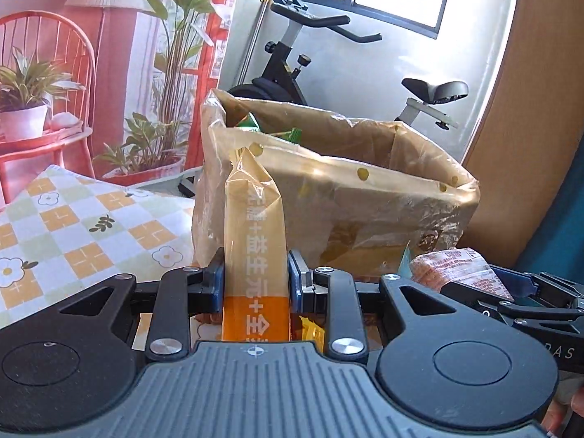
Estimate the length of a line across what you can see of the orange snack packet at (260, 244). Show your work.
Real size ≈ 2.5 cm
Edge pixels: (225, 244), (286, 245)
Apparent size = √((286 - 225)² + (245 - 244)²) = 61 px
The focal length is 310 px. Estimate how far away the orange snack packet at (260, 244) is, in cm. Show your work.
Distance = focal length · real size / apparent size = 310 · 2.5 / 61 = 12.7 cm
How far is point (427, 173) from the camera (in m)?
0.349
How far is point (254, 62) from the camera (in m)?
1.404
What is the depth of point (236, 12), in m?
1.283
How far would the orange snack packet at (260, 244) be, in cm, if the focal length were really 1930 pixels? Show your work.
Distance = focal length · real size / apparent size = 1930 · 2.5 / 61 = 79.1 cm
